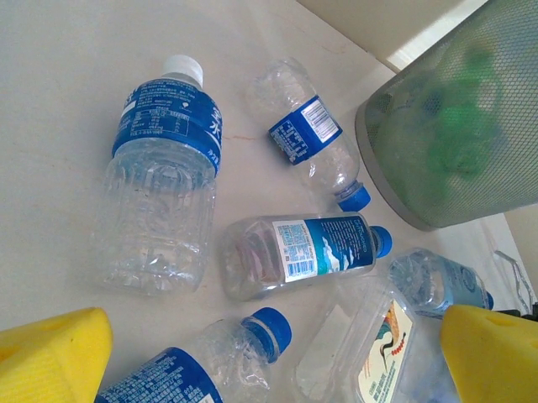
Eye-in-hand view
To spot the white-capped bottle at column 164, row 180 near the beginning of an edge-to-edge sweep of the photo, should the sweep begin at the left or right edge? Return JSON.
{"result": "left"}
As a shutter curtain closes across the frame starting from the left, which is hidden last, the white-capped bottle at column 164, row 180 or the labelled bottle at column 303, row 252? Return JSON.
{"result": "the labelled bottle"}
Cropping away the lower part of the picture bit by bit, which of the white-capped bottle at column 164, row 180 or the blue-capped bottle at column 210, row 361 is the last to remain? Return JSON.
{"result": "the white-capped bottle"}
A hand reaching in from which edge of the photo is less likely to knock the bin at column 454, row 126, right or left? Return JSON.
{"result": "left"}
